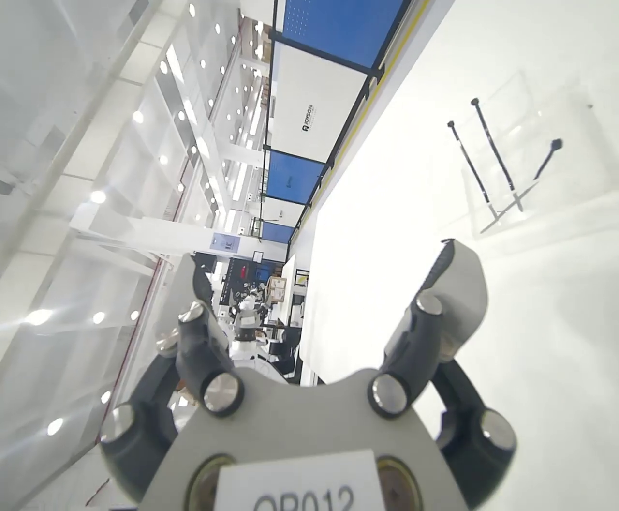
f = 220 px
Operator: Please compare the spot at (549, 390) and the spot at (548, 89) and say which is nearer to the camera.
Robot: the spot at (549, 390)
Operator: From the camera's viewpoint, is the spot at (287, 283) closer in than the spot at (218, 76)?
Robot: yes
Operator: Which lies at a shorter distance from the camera: the spot at (529, 290) or the spot at (376, 336)?
Robot: the spot at (529, 290)
Operator: What depth would a depth sensor at the camera report for the spot at (123, 261)? No need to be exact.
Robot: 3645 mm
Operator: Please estimate how far the spot at (549, 390) lies from the spot at (376, 336). No need to be exact.
Robot: 237 mm
